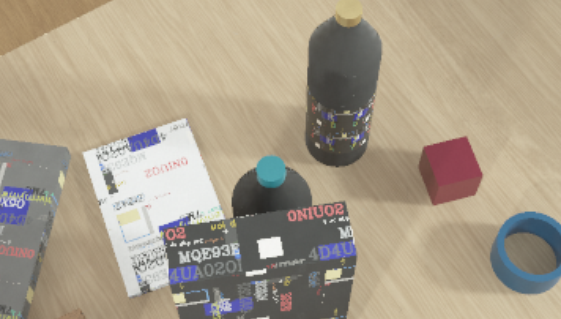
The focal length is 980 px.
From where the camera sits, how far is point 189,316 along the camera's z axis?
1024mm

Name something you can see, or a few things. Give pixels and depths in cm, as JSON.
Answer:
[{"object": "cube", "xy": [449, 171], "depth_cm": 127.6}]

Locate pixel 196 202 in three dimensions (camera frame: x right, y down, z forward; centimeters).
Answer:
(-11.3, 5.8, 131.2)

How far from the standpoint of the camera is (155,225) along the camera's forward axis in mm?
1297

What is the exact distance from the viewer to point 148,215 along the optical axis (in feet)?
4.28

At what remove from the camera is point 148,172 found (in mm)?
1332

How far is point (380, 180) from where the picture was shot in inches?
52.62

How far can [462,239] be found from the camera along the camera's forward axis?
1298 millimetres

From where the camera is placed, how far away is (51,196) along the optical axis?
1296 millimetres

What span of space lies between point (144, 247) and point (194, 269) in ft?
1.17

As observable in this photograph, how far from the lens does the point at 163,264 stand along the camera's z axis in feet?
4.17

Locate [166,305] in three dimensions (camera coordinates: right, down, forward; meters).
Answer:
(-0.147, 0.186, 1.258)
